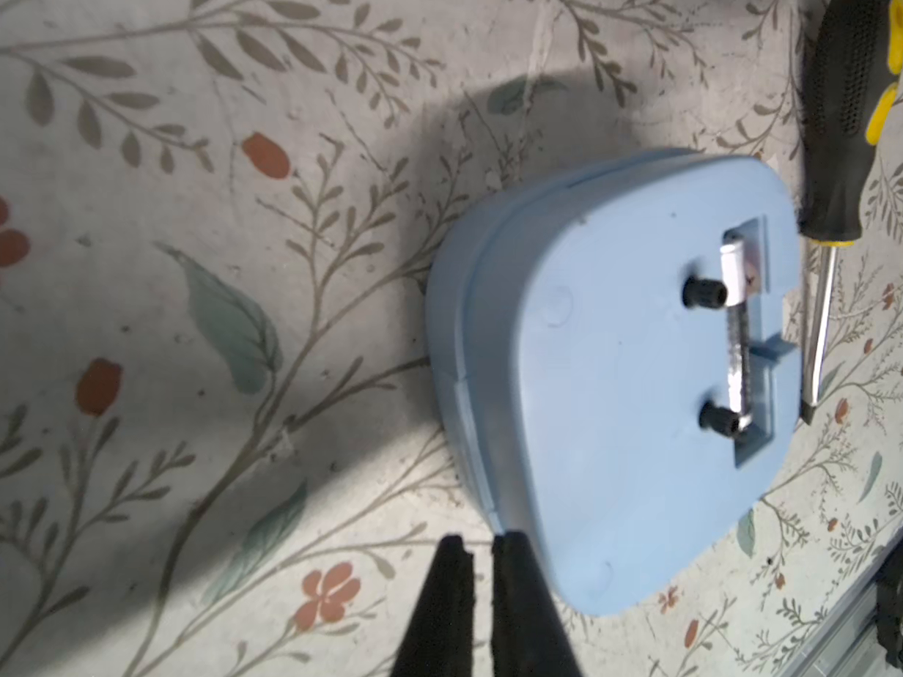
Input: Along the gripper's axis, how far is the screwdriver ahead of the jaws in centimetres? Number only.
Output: 10.9
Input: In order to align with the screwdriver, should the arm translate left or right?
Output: right
